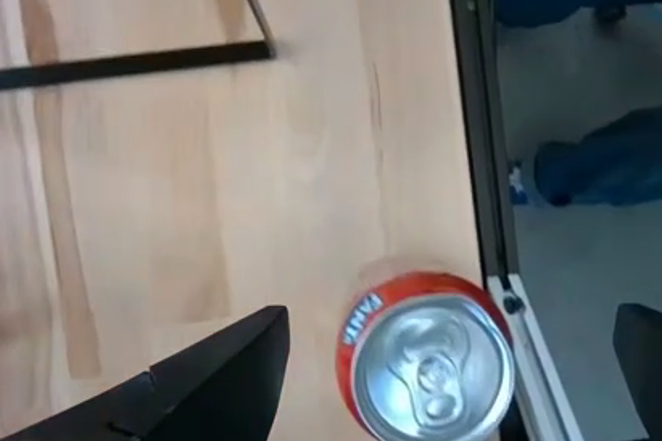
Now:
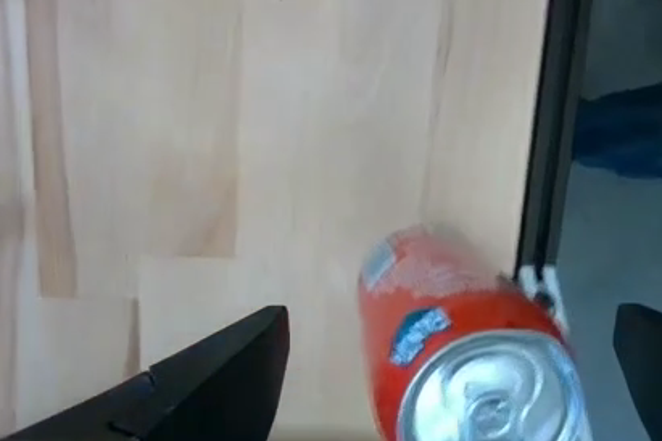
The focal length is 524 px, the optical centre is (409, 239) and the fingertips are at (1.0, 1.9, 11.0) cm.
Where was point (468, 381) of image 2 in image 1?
[406, 346]
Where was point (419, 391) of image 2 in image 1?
[368, 365]
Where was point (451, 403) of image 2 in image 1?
[398, 369]
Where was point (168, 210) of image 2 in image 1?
[168, 284]
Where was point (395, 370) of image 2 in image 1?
[347, 353]
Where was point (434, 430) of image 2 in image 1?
[390, 399]
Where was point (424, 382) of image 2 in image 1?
[372, 356]
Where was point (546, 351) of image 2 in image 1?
[468, 311]
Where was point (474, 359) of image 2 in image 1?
[407, 327]
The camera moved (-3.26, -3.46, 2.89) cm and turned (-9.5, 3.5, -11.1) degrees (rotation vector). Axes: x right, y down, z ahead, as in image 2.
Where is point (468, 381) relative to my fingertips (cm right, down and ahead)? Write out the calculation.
Same point in image 1: (406, 346)
Lens distortion: small
Corrected for the turn = (406, 346) rotated by (9.5, -3.5, 11.1) degrees = (363, 253)
Shift in y = 253 − 381 = -128 px
Pixels from centre = 253 − 239 = 14 px
Depth = (focal length × move down − pixels from centre × move ahead) / shift = (524 × (-3.46) − 14 × 2.89) / (-128) = (-1813.04 − 40.46) / (-128) = -1853.5 / (-128) = 14.5 cm
Right of the camera = (x − centre x) × depth / focal length = (468 − 409) × 14.5 / 524 = 1.6 cm
Down from the camera = (y − centre y) × depth / focal length = (381 − 239) × 14.5 / 524 = 3.9 cm
Offset = (right, down, depth) − fingertips = (1.6, 3.9, 14.5) − (1.0, 1.9, 11.0) = (0.6, 2.0, 3.5) cm
Between the fingers? no
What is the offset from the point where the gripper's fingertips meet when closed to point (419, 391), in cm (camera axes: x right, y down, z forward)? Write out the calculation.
Same point in image 1: (368, 365)
Lens distortion: small
Corrected for the turn = (368, 365) rotated by (9.5, -3.5, 11.1) degrees = (322, 264)
Shift in y = 264 − 391 = -127 px
Pixels from centre = 264 − 239 = 25 px
Depth = (focal length × move down − pixels from centre × move ahead) / shift = (524 × (-3.46) − 25 × 2.89) / (-127) = (-1813.04 − 72.25) / (-127) = -1885.29 / (-127) = 14.8 cm
Right of the camera = (x − centre x) × depth / focal length = (419 − 409) × 14.8 / 524 = 0.3 cm
Down from the camera = (y − centre y) × depth / focal length = (391 − 239) × 14.8 / 524 = 4.3 cm
Offset = (right, down, depth) − fingertips = (0.3, 4.3, 14.8) − (1.0, 1.9, 11.0) = (-0.7, 2.4, 3.8) cm
Between the fingers? no
